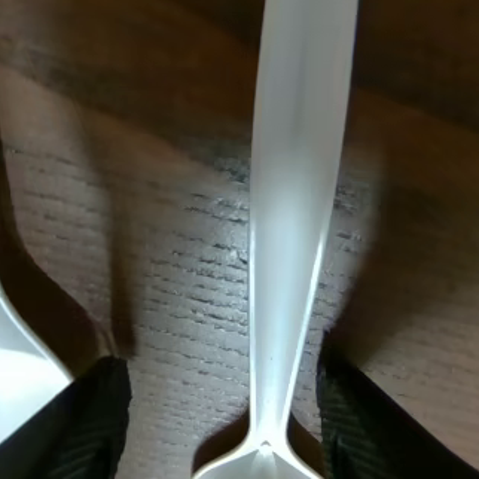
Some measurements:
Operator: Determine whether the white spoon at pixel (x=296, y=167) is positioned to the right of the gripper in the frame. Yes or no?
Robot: yes
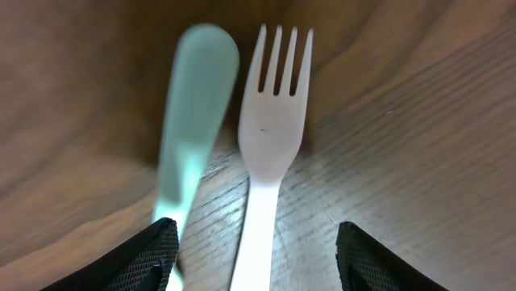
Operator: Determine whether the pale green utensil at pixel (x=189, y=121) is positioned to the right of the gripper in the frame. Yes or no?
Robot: no
